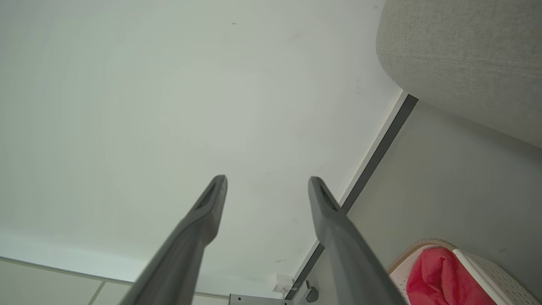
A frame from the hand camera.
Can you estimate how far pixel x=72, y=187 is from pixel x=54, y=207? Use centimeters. Estimated: 14.8 cm.
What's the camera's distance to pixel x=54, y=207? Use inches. It's 30.7 in away.
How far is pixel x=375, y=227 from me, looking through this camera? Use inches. Estimated at 27.7 in.
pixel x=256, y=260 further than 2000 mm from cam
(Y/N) N
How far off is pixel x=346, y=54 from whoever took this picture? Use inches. About 22.3 in.
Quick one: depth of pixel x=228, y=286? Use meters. It's about 1.111 m away.
